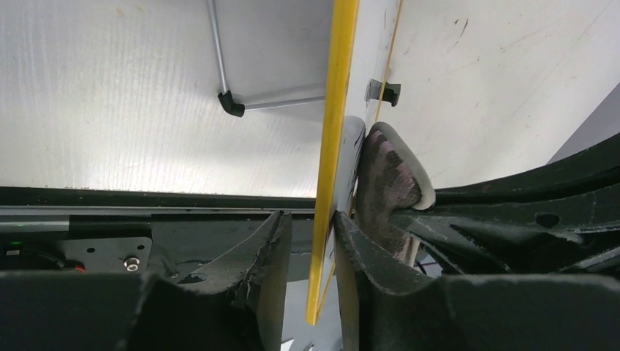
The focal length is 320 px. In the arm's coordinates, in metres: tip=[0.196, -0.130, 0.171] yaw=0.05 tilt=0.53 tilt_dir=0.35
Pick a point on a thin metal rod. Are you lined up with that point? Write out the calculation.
Thin metal rod: at (220, 65)
Spot straight below the gripper: (311, 218)
Offset right in the image ≈ 0.005 m (measured in the arm's xy plane; from this camera angle, the point appears left of the landing spot)
Offset up in the image ≈ 0.020 m
Image right, in the arm's axes = (cos(yaw), sin(yaw)) = (cos(0.05), sin(0.05)) = (0.999, 0.050)
Image up, in the arm's axes = (-sin(yaw), cos(yaw)) = (-0.050, 0.999)
Move = offset right × image right + offset up × image up = 0.005 × (0.999, 0.050) + 0.020 × (-0.050, 0.999) = (0.004, 0.020) m
Goal = tip + move = (0.196, -0.130) + (0.004, 0.020) = (0.200, -0.110) m
Distance to move = √(0.004² + 0.020²) = 0.02040 m
Lined up (within 0.02 m)? 0.02040 ≥ 0.02, so no
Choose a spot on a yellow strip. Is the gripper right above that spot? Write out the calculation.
Yellow strip: at (345, 22)
Spot straight below the gripper: (311, 218)
Offset right in the image ≈ 0.009 m
Offset up in the image ≈ 0.086 m
Image right, in the arm's axes = (cos(yaw), sin(yaw)) = (cos(0.05), sin(0.05)) = (0.999, 0.050)
Image up, in the arm's axes = (-sin(yaw), cos(yaw)) = (-0.050, 0.999)
Move = offset right × image right + offset up × image up = 0.009 × (0.999, 0.050) + 0.086 × (-0.050, 0.999) = (0.005, 0.086) m
Goal = tip + move = (0.196, -0.130) + (0.005, 0.086) = (0.201, -0.044) m
Distance to move = √(0.005² + 0.086²) = 0.086 m
Lined up (within 0.02 m)? 0.086 ≥ 0.02, so no
